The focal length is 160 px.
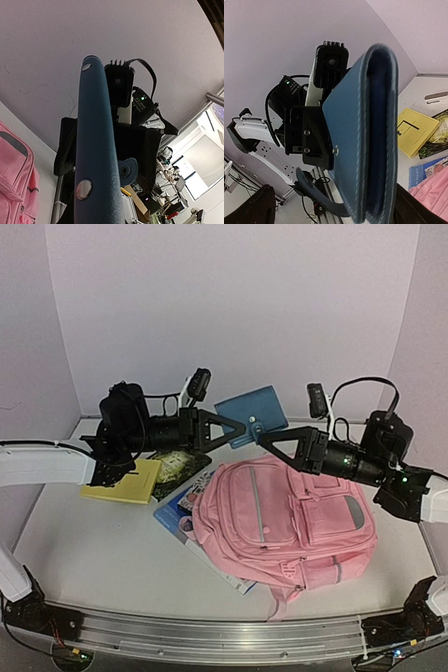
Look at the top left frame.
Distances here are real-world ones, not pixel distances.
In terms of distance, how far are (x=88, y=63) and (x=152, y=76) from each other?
585mm

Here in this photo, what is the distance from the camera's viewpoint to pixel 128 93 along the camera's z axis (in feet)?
0.618

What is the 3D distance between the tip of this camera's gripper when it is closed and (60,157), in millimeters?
57

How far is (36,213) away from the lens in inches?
12.87

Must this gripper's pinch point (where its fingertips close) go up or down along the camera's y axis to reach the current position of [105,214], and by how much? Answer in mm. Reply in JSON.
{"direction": "up", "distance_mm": 17}

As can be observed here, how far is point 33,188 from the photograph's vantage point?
369 millimetres

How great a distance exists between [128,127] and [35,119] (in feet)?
1.849

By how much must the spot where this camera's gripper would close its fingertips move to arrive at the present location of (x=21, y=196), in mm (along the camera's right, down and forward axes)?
(-205, 161, 212)

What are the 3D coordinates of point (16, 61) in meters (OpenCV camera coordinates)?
(-0.381, -0.203, 0.534)

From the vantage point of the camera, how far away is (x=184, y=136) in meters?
5.377

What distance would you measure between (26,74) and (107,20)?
0.385 meters

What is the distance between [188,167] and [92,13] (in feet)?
18.017

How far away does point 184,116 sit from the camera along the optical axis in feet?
2.475

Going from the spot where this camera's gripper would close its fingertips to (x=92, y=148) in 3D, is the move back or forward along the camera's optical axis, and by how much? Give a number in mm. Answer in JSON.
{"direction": "back", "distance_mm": 35}

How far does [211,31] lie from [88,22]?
58.8 centimetres

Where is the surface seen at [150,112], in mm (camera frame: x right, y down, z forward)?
(67, 1, 274)

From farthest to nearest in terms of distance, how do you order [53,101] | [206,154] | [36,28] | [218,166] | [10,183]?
[206,154], [218,166], [53,101], [36,28], [10,183]

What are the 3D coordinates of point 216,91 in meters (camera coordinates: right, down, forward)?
(0.574, -0.106, 0.738)

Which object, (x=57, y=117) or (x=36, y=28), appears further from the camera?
(x=57, y=117)

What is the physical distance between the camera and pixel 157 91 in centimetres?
67.5

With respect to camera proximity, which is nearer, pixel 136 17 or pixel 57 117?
pixel 136 17

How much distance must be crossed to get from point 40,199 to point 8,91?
448 mm

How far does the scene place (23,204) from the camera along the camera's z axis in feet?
1.013

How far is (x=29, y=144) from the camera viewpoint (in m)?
0.546

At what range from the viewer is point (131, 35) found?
22.53 inches

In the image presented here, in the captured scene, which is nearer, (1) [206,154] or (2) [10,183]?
(2) [10,183]

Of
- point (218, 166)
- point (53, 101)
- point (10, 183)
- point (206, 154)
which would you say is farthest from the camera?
point (206, 154)
